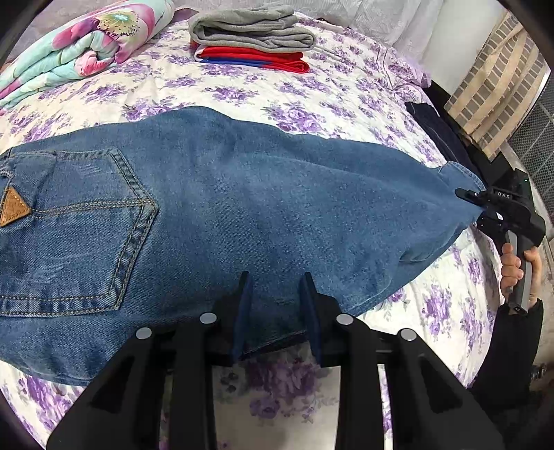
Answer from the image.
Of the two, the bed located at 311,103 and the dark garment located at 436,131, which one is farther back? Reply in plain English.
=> In this photo, of the bed located at 311,103 and the dark garment located at 436,131, the more distant one is the dark garment.
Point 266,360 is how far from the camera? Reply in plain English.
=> The depth of point 266,360 is 9.8 cm.
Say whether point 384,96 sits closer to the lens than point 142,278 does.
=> No
